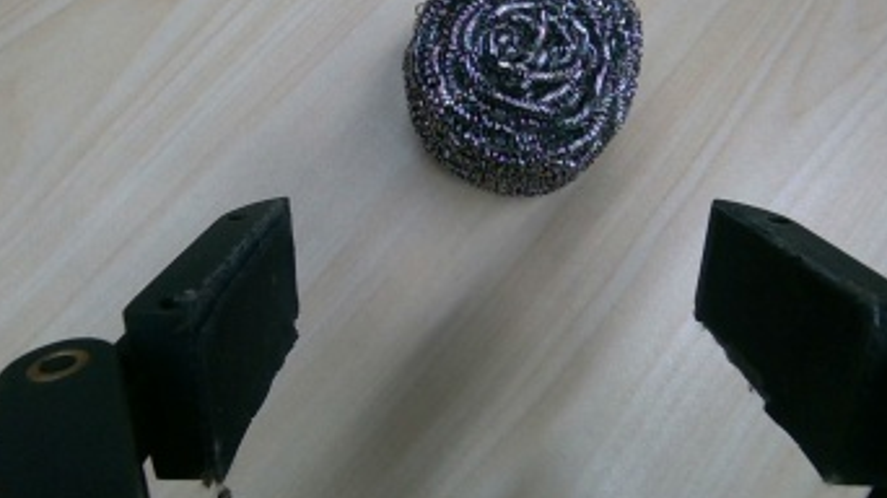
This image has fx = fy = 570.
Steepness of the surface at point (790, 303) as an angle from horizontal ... 83 degrees
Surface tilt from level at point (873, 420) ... 29 degrees
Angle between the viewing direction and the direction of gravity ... 9 degrees
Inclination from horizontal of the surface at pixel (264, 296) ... 81 degrees
